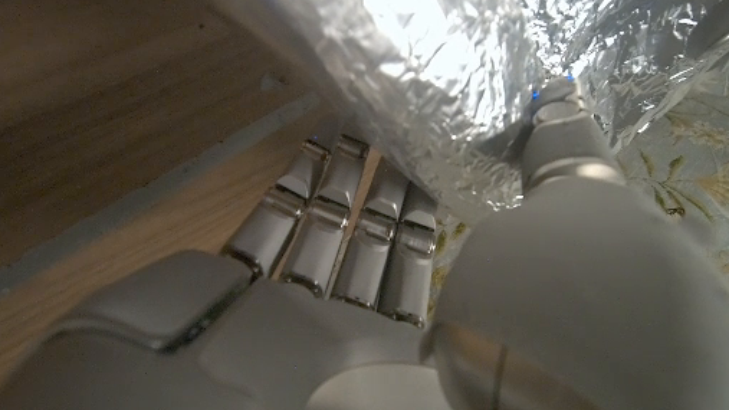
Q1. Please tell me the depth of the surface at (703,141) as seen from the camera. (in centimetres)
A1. Approximately 52.8 cm.

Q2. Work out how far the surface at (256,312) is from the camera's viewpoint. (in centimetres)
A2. Approximately 6.6 cm.

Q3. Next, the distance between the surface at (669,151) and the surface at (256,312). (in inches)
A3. Approximately 27.8 in.

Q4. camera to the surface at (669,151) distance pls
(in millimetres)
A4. Approximately 524 mm.

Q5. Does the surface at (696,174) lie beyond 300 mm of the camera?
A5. Yes.

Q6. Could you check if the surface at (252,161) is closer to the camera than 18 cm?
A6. No.

